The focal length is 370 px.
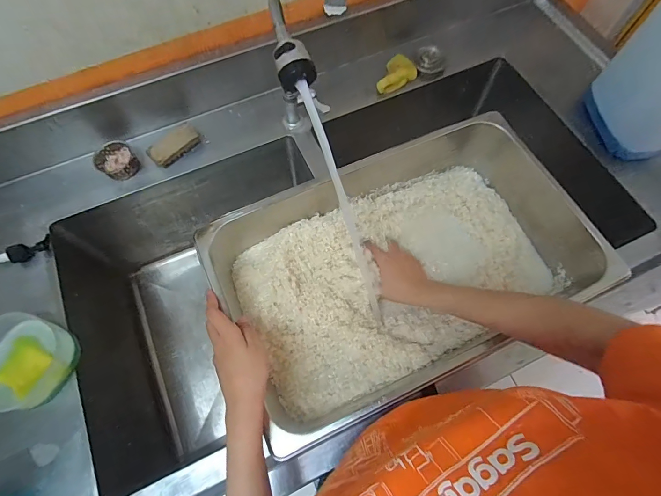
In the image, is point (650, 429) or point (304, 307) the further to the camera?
point (304, 307)

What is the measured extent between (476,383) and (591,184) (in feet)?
1.691

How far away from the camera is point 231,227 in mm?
600

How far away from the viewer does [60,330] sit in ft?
1.906

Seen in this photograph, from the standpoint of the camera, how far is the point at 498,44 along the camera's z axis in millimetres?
866

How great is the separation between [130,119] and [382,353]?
2.186ft

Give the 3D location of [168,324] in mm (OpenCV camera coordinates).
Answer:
(-405, 193, 920)

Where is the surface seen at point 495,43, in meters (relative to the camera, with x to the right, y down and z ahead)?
(0.391, -0.482, 0.868)

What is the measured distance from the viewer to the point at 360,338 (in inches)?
20.57

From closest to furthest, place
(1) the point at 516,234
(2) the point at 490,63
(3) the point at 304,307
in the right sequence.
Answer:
(3) the point at 304,307 → (1) the point at 516,234 → (2) the point at 490,63

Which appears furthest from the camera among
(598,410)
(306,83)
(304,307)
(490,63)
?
(490,63)

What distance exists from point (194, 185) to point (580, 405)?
73.9 cm

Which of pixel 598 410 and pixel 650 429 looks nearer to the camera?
pixel 650 429

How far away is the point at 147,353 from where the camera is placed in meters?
0.862

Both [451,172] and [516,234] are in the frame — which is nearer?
[516,234]

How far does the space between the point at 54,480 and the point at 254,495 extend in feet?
1.202

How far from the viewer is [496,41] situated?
0.867 m

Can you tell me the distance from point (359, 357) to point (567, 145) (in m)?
0.655

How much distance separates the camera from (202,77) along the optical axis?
739 mm

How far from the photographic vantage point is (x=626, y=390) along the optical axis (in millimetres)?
306

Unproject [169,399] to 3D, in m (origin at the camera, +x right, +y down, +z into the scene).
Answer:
(-0.364, 0.344, 0.833)

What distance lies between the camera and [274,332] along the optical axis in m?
0.541

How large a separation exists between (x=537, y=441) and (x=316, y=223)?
431 millimetres
